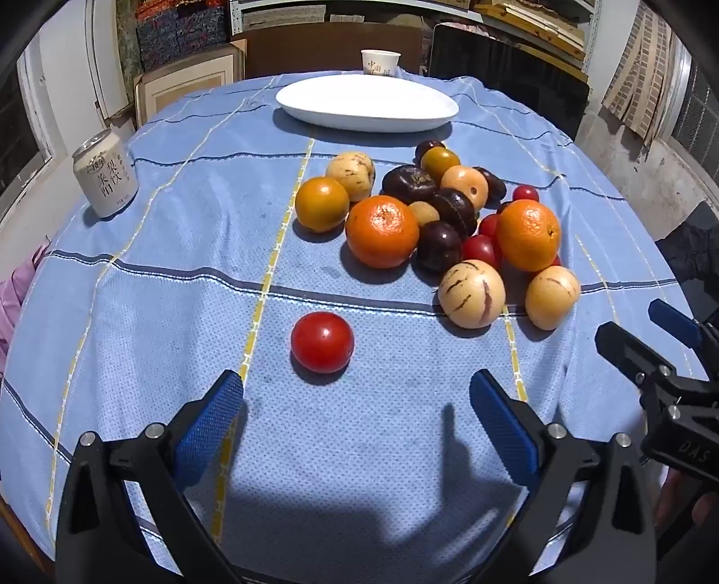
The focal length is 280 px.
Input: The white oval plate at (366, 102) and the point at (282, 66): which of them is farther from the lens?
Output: point at (282, 66)
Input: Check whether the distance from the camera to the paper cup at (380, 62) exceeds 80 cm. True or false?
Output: False
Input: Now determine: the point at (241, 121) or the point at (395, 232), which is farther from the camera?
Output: point at (241, 121)
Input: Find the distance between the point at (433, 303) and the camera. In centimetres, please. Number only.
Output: 16.8
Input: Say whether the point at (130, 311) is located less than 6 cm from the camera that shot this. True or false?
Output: False
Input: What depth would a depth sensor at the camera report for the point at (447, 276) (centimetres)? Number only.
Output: 15.3
